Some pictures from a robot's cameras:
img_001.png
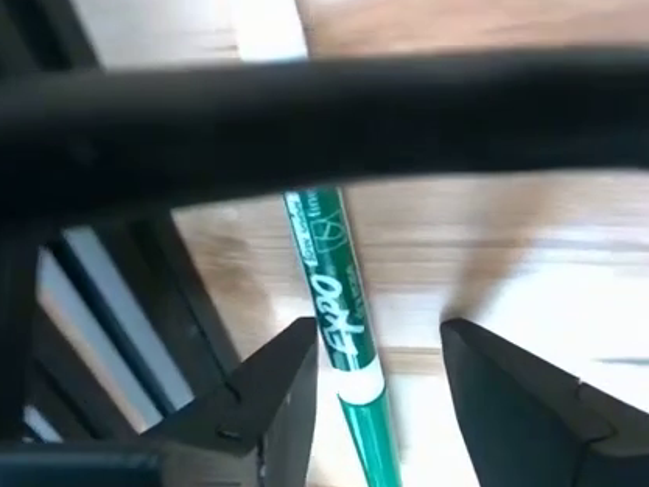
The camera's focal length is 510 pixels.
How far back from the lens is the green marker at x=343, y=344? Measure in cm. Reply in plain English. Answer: The camera is 9.9 cm from the green marker at x=343, y=344.
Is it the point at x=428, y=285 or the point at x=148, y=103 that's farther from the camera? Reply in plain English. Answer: The point at x=428, y=285 lies farther out.
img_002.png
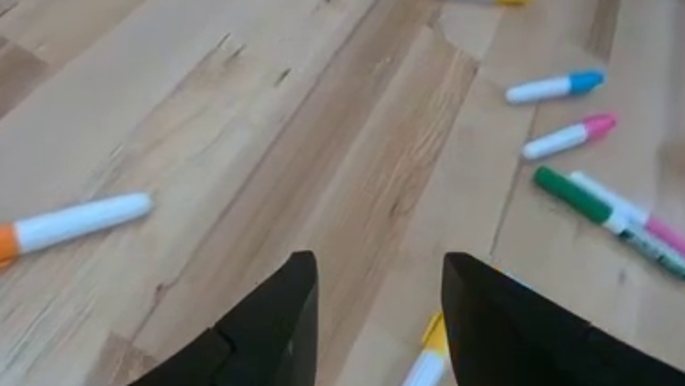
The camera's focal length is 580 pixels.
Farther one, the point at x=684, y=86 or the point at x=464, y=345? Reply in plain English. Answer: I'd go with the point at x=684, y=86.
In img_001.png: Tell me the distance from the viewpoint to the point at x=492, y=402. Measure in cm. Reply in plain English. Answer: 8.2 cm from the camera.
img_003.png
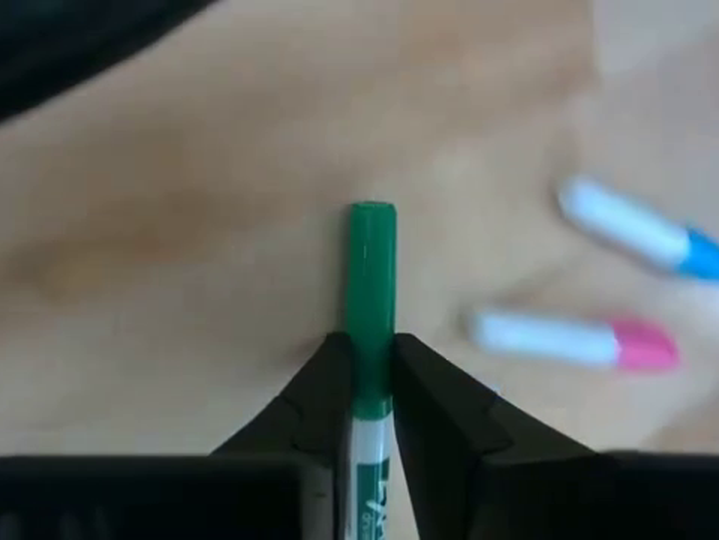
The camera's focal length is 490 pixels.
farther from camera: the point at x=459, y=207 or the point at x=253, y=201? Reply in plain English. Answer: The more distant is the point at x=459, y=207.
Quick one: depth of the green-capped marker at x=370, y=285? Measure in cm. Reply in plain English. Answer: Approximately 10.2 cm.
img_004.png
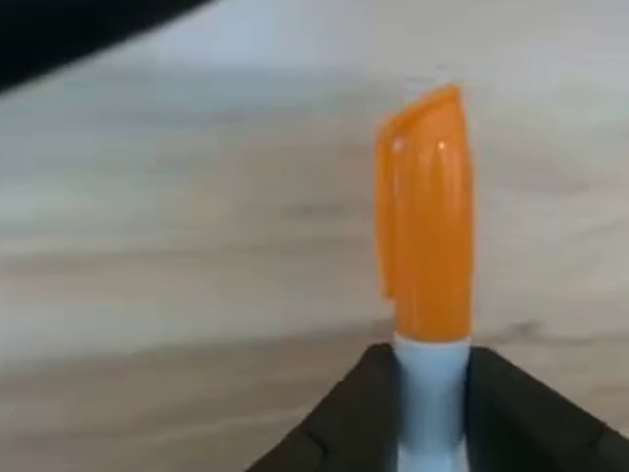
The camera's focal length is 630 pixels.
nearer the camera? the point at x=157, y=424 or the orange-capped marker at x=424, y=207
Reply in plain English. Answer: Pretty sure it's the orange-capped marker at x=424, y=207.
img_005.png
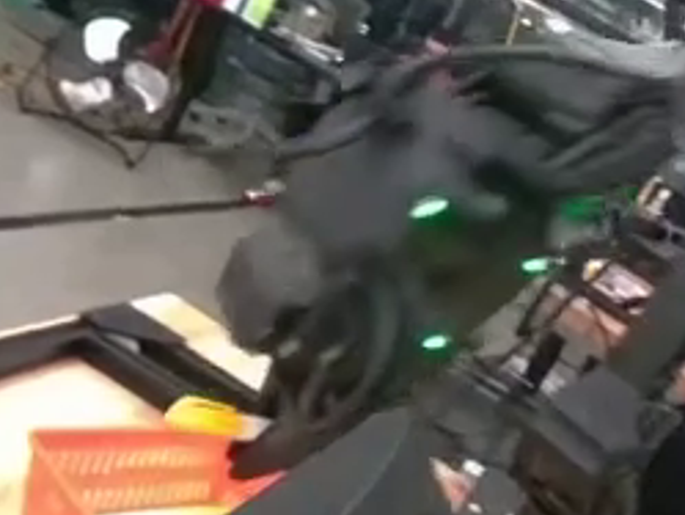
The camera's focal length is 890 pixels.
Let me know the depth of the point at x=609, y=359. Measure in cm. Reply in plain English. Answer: The camera is 59.6 cm from the point at x=609, y=359.
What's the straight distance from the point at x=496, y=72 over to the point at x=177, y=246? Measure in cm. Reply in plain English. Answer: About 333.5 cm, straight-line.
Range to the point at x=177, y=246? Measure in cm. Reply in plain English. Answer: Its depth is about 365.1 cm.
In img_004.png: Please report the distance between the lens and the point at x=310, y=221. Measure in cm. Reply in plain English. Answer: Close to 12.4 cm.
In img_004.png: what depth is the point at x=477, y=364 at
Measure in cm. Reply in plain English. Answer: 9.5 cm or so.
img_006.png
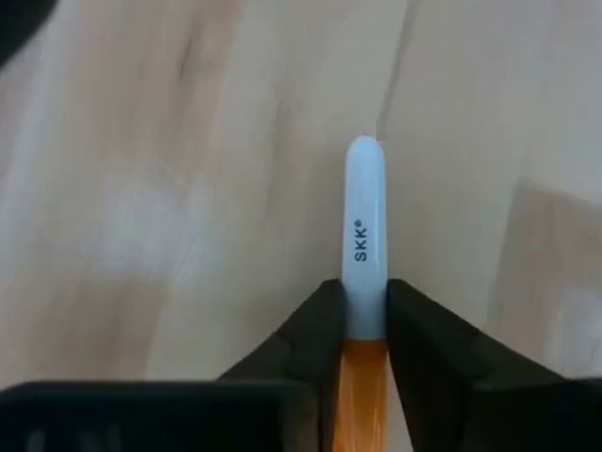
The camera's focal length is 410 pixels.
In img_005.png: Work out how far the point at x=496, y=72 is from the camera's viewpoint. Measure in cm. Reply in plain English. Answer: Roughly 38.8 cm from the viewpoint.
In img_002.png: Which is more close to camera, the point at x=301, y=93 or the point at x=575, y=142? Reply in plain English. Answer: I'd say the point at x=301, y=93.
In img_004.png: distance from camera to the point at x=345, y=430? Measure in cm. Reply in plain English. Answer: The point at x=345, y=430 sits about 7.3 cm away.
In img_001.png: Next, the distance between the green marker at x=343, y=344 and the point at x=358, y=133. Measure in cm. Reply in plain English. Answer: I'd say 4.4 cm.
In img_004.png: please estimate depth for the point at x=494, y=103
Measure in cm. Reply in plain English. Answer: The point at x=494, y=103 sits about 12.6 cm away.
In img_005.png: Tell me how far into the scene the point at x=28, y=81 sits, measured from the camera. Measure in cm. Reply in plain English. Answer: It's about 437.7 cm away.
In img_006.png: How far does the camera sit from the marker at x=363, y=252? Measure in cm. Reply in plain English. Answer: 9.3 cm, roughly.
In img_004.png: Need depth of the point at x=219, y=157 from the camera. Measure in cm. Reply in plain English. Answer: 12.1 cm.
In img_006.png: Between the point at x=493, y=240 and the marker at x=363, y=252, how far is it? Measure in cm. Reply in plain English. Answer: I'd say 3.7 cm.
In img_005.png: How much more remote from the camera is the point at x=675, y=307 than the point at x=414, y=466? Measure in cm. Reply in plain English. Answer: Around 46.1 cm, I think.
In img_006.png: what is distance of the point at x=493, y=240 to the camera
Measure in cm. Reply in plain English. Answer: The camera is 10.3 cm from the point at x=493, y=240.
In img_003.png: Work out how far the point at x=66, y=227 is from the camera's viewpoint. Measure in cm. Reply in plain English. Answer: Estimated at 7.7 cm.
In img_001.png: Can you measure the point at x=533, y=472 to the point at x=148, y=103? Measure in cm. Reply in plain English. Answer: My estimate is 7.5 cm.
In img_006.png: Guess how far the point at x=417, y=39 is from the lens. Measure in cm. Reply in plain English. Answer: Around 10.2 cm.
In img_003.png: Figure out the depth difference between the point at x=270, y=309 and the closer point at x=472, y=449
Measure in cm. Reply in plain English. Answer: Something like 3.6 cm.
